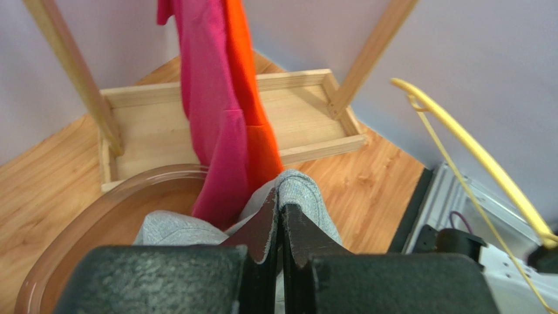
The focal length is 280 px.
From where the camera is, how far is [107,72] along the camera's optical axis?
0.593m

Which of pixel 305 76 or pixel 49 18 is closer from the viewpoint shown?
pixel 49 18

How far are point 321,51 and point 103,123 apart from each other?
539mm

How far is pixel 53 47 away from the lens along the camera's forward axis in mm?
343

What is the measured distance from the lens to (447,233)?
513 mm

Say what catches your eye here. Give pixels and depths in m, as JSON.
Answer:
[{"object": "grey cloth", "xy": [305, 193], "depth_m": 0.137}]

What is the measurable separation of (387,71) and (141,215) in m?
0.614

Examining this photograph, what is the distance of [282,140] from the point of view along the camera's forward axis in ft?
2.260

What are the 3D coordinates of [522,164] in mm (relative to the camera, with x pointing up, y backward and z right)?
(-10, -646, 553)

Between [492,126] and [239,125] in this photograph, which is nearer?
[239,125]

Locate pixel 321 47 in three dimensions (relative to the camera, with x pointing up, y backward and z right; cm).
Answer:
(29.4, -73.9, 10.1)

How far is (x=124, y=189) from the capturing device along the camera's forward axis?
461mm

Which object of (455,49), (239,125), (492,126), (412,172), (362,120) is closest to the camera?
(239,125)

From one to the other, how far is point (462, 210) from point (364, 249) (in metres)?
0.309

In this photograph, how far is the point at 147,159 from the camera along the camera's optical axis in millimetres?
580

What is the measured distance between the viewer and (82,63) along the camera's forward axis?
0.399 metres

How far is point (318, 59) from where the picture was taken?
2.523 feet

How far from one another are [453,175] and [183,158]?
69.2 cm
